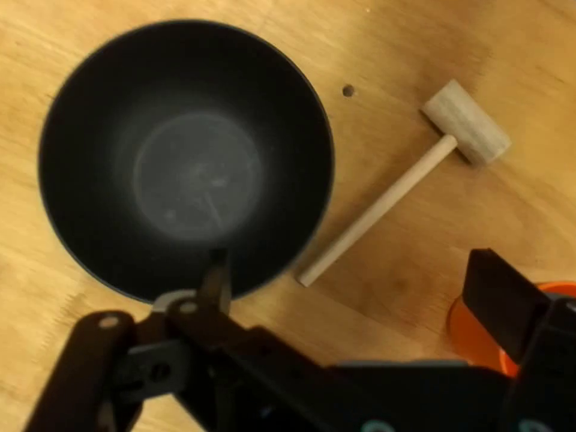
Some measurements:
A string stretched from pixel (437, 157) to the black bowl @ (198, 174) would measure 6.9 in.
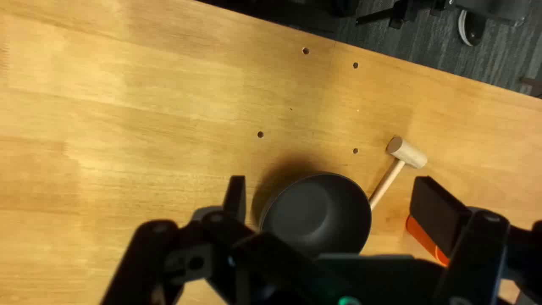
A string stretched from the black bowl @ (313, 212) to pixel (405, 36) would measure 47.4 in.
